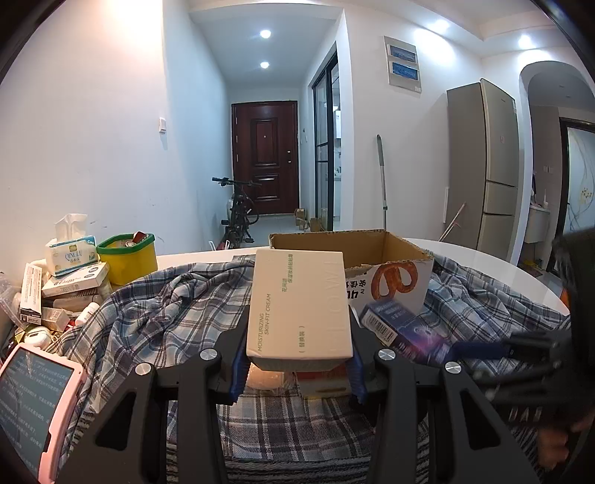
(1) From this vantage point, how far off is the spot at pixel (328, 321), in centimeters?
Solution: 8.7 centimeters, roughly.
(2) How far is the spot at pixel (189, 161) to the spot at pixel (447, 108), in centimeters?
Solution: Looks like 226.9 centimeters.
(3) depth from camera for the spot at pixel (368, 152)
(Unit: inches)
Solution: About 58.9 inches from the camera.
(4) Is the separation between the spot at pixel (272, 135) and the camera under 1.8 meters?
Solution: no
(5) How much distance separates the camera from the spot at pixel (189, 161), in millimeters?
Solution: 1593 millimeters.
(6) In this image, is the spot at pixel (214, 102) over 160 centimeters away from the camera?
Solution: yes
